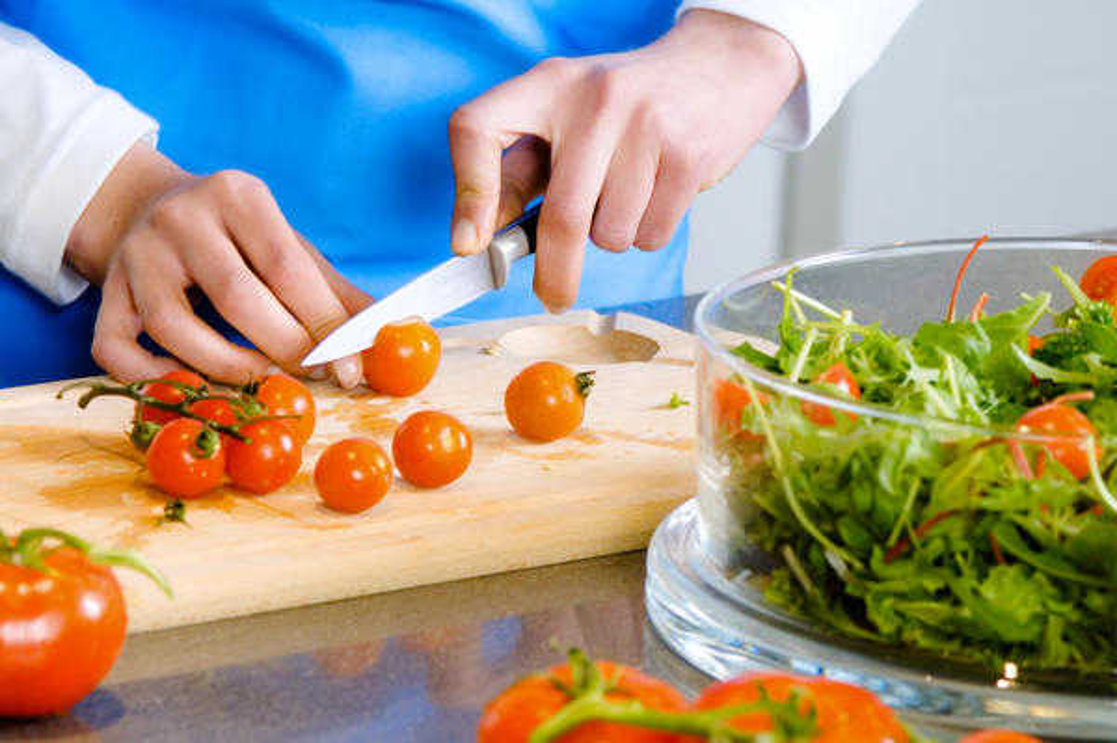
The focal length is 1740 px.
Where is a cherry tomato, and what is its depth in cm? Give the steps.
Pixel: (546, 401)
Edges: (509, 418), (592, 380)
Apparent size = sqrt((592 - 509)^2 + (418 - 380)^2) = 91 px
Physical size: about 3.0 cm
Depth = focal length * physical size / apparent size = 1740 * 3.0 / 91 = 57.4 cm
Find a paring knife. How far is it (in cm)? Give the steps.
Pixel: (436, 289)
Edges: (304, 365), (538, 220)
Apparent size = sqrt((538 - 304)^2 + (365 - 220)^2) = 275 px
Physical size: about 10.0 cm
Depth = focal length * physical size / apparent size = 1740 * 10.0 / 275 = 63.3 cm
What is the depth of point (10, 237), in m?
0.644
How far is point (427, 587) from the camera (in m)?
0.502
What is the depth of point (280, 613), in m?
0.489
